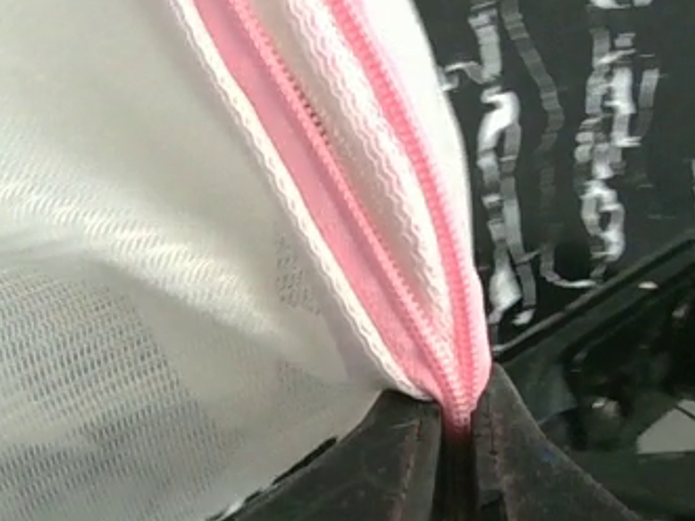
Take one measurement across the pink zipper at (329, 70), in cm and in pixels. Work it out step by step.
Real size ≈ 1.9 cm
Edges: (254, 110), (374, 48)
Apparent size = √((374 - 254)² + (110 - 48)²) = 135 px
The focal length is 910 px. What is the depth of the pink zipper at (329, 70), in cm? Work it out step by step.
Depth = focal length · real size / apparent size = 910 · 1.9 / 135 = 12.8 cm
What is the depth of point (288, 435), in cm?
16.7
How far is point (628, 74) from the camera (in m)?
0.447
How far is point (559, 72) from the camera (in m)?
0.409
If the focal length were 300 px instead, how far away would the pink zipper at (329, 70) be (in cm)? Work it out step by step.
Depth = focal length · real size / apparent size = 300 · 1.9 / 135 = 4.2 cm
